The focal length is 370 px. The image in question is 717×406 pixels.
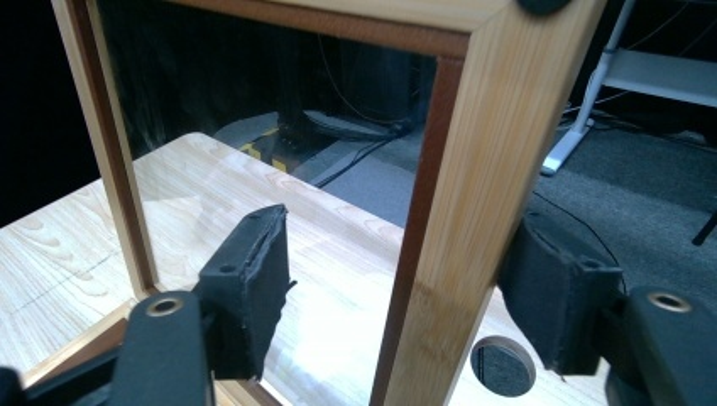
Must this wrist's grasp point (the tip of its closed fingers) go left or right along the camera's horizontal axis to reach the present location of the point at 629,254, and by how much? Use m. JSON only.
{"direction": "right", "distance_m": 0.857}

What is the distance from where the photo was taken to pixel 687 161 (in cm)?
149.2

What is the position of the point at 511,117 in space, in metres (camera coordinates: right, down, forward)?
(0.028, -0.016, 0.067)

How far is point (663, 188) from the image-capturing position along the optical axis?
1.380 m

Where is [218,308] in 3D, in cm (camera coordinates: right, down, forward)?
(-2.7, 2.1, 7.1)

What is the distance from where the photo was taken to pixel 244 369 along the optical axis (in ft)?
0.244

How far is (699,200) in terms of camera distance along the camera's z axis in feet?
4.337

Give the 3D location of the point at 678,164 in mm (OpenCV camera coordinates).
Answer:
(1299, -154, 1476)

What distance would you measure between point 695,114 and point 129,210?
2.079m

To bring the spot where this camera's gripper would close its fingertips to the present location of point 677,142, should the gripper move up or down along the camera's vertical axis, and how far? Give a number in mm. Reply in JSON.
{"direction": "up", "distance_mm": 267}

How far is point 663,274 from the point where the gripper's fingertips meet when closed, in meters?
1.363

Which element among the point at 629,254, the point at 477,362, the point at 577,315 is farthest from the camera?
the point at 629,254

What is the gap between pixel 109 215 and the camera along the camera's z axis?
45.2 cm

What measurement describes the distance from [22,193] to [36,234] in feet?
2.427

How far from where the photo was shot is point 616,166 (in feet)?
4.885

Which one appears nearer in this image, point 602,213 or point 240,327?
point 240,327

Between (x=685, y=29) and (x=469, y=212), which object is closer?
(x=469, y=212)

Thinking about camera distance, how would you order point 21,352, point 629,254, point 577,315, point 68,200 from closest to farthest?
point 577,315, point 21,352, point 68,200, point 629,254

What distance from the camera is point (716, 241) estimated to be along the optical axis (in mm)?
1185

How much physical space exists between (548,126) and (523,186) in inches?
0.49

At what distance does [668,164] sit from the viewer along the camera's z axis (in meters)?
1.479

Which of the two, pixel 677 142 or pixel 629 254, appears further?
pixel 677 142

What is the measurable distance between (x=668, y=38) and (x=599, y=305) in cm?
189.5

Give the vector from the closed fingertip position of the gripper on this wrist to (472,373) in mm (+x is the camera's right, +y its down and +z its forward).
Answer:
(82, 129, 178)

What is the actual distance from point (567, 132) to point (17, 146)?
75.25 inches

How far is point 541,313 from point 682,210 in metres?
1.640

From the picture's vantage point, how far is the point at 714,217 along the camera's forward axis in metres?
1.171
